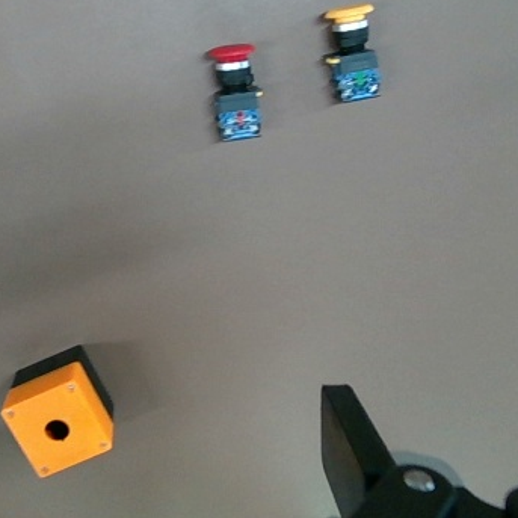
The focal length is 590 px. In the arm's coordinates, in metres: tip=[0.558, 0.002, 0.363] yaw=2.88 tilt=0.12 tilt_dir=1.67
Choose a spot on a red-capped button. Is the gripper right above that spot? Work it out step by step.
Red-capped button: pixel (233, 53)
Going straight down, the gripper lands at: (153, 158)
Gap right in the image ≈ 0.066 m
Gap up in the image ≈ 0.090 m
Image right, in the arm's axes = (cos(yaw), sin(yaw)) = (cos(2.88), sin(2.88)) = (-0.966, 0.259)
Image up, in the arm's axes = (-sin(yaw), cos(yaw)) = (-0.259, -0.966)
Move = gap right × image right + gap up × image up = 0.066 × (-0.966, 0.259) + 0.090 × (-0.259, -0.966) = (-0.087, -0.070) m
New position = tip + move = (0.558, 0.002) + (-0.087, -0.070) = (0.471, -0.068) m
Distance to move = √((-0.087)² + (-0.070)²) = 0.112 m
Lined up (within 0.02 m)? 0.112 ≥ 0.02, so no
